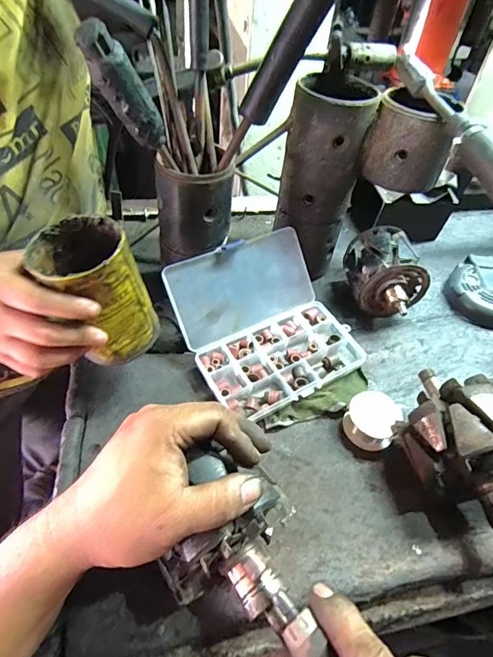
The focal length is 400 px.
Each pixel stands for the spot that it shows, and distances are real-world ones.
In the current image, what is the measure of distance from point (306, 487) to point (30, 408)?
560mm

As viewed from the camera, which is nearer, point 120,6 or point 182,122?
point 120,6

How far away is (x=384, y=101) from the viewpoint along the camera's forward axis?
0.411 m

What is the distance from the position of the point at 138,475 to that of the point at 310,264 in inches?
13.99

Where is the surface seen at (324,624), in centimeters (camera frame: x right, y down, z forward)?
(4.6, 17.4, 23.6)

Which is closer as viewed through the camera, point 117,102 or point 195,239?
point 117,102

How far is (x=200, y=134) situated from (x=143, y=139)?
0.315 ft

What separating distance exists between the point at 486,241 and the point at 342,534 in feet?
1.778

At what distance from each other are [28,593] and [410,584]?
0.295 metres

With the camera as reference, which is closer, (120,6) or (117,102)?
(117,102)

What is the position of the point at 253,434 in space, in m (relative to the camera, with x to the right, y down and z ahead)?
(0.005, 0.083, 0.314)

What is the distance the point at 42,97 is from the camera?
0.384 m

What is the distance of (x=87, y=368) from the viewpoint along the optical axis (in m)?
0.427

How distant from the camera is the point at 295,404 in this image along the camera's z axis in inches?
16.90

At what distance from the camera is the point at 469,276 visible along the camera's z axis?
55.5cm

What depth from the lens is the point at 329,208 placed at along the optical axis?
484 millimetres

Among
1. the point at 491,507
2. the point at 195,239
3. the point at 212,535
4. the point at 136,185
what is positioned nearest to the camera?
the point at 212,535

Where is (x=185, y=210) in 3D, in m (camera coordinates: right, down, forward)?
(-0.064, -0.123, 0.421)

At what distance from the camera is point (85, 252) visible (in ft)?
1.189

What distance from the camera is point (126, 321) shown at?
13.62 inches

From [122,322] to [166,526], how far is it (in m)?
0.171

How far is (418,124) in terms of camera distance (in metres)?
0.393

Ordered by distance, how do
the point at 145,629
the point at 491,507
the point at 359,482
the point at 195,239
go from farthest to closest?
the point at 195,239
the point at 359,482
the point at 491,507
the point at 145,629
